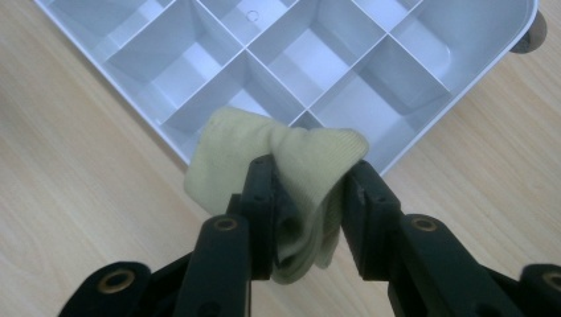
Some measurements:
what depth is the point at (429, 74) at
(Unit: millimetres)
~205 millimetres

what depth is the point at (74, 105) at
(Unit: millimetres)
~261 millimetres

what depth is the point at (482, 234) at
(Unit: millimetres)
~242 millimetres

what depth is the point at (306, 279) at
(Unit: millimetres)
~241 millimetres

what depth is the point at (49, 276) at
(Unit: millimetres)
~247 millimetres

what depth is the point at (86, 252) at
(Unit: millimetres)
~248 millimetres

